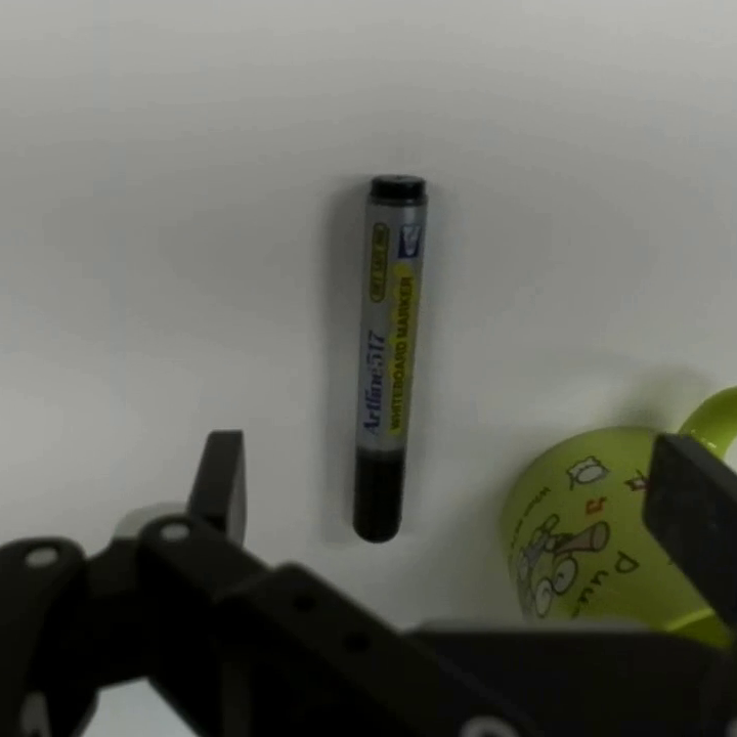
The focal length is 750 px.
the pen grip opening: 1.8 cm
point-to-point distance the cup seen at (593, 512)–the pen seen at (389, 349): 8.0 cm
